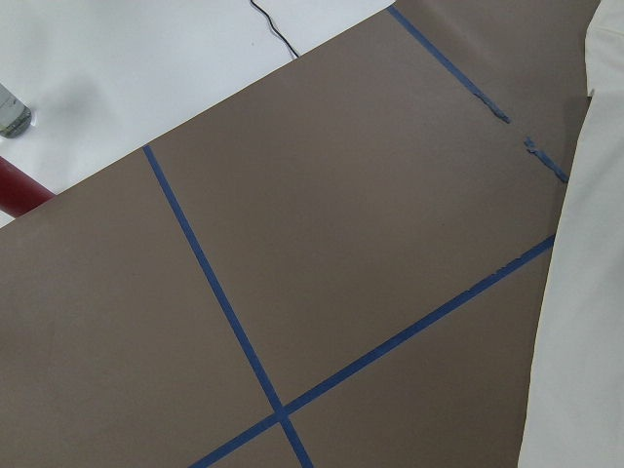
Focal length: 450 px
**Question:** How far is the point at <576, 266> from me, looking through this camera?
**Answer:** around 47.3 centimeters

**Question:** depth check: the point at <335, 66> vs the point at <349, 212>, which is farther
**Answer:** the point at <335, 66>

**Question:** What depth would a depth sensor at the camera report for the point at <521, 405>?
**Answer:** around 43.3 centimeters

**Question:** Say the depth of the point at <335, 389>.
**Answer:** around 46.3 centimeters

